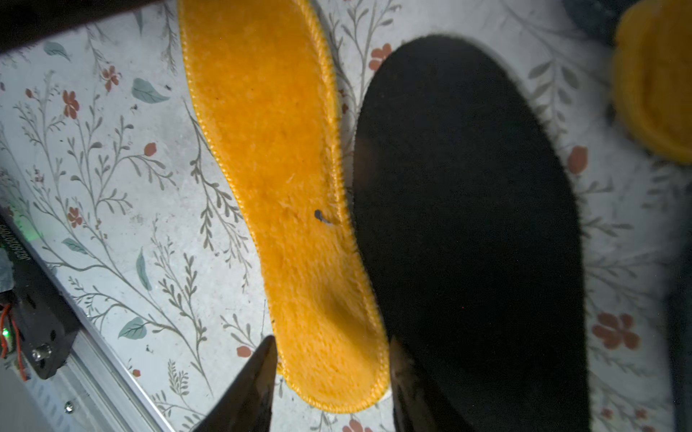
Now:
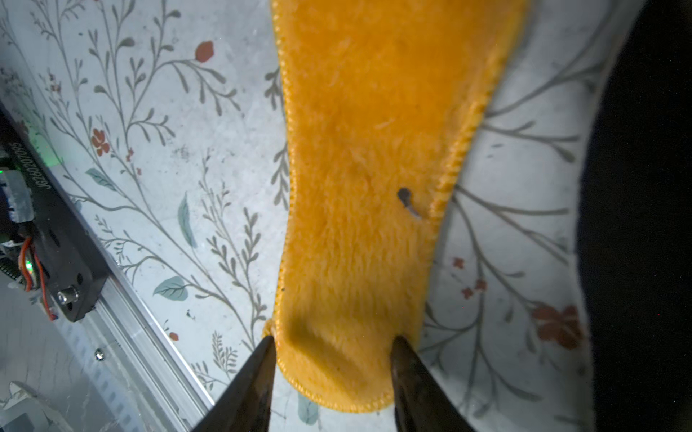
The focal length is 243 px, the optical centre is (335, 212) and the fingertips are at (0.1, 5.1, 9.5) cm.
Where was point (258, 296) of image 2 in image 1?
[200, 321]
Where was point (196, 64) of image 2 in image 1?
[145, 157]
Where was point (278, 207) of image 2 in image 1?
[206, 249]
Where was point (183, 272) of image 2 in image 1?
[142, 312]
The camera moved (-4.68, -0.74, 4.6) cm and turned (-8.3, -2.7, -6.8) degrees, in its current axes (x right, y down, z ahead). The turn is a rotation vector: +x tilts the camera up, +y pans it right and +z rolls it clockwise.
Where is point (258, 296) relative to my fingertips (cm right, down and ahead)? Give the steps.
Same point in image 1: (200, 321)
Lens distortion: small
With the camera's turn undone = (200, 321) rotated by (8.3, 2.7, 6.8) degrees = (211, 264)
Parallax in x = 211 - 258 = -47 px
Pixels from centre = 211 - 335 = -124 px
Depth = (focal length * move right - pixels from centre * move ahead) / parallax = (243 * (-4.68) - (-124) * 4.6) / (-47) = (-1137.24 - (-570.4)) / (-47) = -566.84 / (-47) = 12.1 cm
Right of the camera ≈ -3.8 cm
Down from the camera ≈ 3.9 cm
Offset = (right, down, depth) - fingertips = (-3.8, 3.9, 12.1) - (0.1, 5.1, 9.5) = (-3.9, -1.2, 2.6) cm
Is that point where the fingertips would close? no
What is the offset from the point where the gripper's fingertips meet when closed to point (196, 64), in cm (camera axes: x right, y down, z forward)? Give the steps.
Same point in image 1: (145, 157)
Lens distortion: small, but non-square pixels can throw off triangulation
Depth ≈ 10.8 cm
Right of the camera ≈ -6.2 cm
Down from the camera ≈ -6.1 cm
Offset = (right, down, depth) - fingertips = (-6.2, -6.1, 10.8) - (0.1, 5.1, 9.5) = (-6.3, -11.2, 1.3) cm
Is that point where the fingertips would close? no
